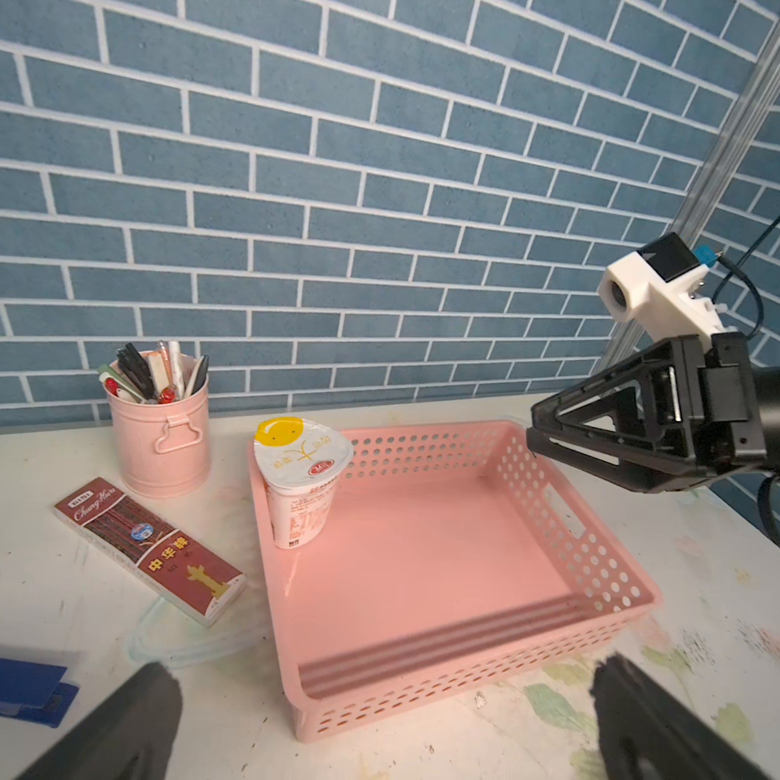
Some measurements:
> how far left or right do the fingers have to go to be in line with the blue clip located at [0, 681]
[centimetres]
25.7 centimetres to the left
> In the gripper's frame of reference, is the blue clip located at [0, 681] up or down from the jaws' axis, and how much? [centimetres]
19.0 centimetres down
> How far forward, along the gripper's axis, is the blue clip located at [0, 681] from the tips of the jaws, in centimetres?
12.3 centimetres
